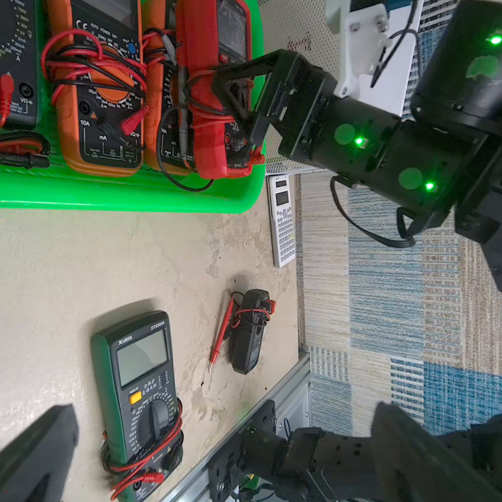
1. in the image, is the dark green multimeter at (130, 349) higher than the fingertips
yes
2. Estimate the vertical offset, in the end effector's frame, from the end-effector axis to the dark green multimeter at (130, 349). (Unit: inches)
5.5 down
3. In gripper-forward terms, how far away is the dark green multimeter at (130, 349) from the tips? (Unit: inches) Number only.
6.7
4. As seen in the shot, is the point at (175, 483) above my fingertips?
no
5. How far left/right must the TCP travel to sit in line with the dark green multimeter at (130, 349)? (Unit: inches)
3.7 to the left
